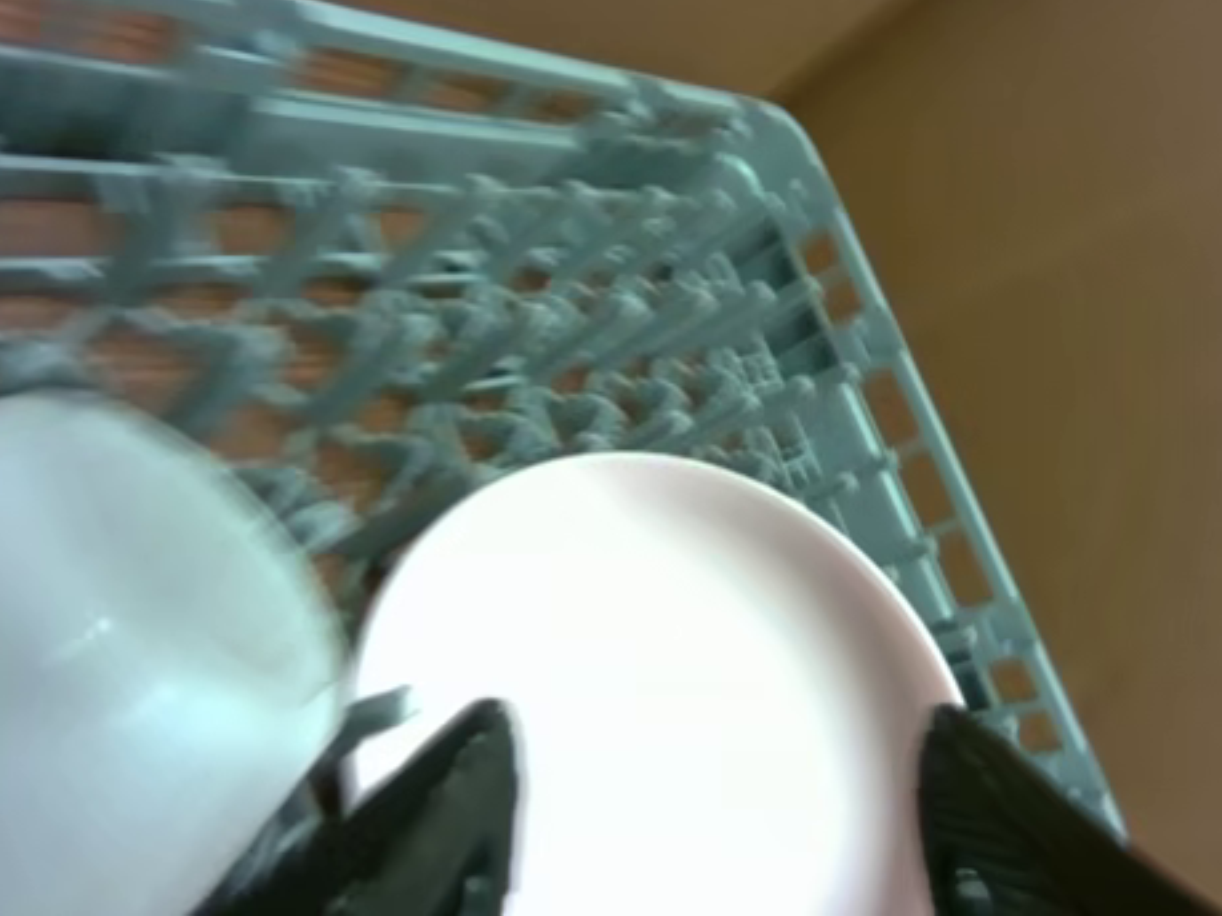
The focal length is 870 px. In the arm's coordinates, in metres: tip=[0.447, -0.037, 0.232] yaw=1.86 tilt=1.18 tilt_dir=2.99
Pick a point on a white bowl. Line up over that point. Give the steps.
White bowl: at (57, 651)
Where the gripper would land: (255, 845)
Gap right in the image ≈ -0.047 m
Gap up in the image ≈ 0.023 m
Image right, in the arm's axes = (cos(yaw), sin(yaw)) = (cos(1.86), sin(1.86)) = (-0.285, 0.958)
Image up, in the arm's axes = (-sin(yaw), cos(yaw)) = (-0.958, -0.285)
Move = gap right × image right + gap up × image up = -0.047 × (-0.285, 0.958) + 0.023 × (-0.958, -0.285) = (-0.009, -0.052) m
New position = tip + move = (0.447, -0.037) + (-0.009, -0.052) = (0.438, -0.089) m
Length of the move = √((-0.009)² + (-0.052)²) = 0.053 m
Lined up already (within 0.02 m)? 0.053 ≥ 0.02, so no
